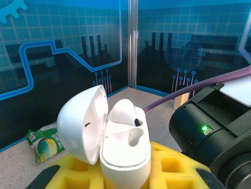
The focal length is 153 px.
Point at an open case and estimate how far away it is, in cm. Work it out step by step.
Position in the image: (125, 155)
Endpoints: (68, 100), (150, 167)
Size in pixels = sqrt((150 - 68)^2 + (167 - 100)^2) = 106 px
Physical size ≈ 4.1 cm
Distance from the camera = focal length * physical size / size in pixels = 153 * 4.1 / 106 = 5.9 cm
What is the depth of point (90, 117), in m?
0.061
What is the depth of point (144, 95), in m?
0.791
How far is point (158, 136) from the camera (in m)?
0.506
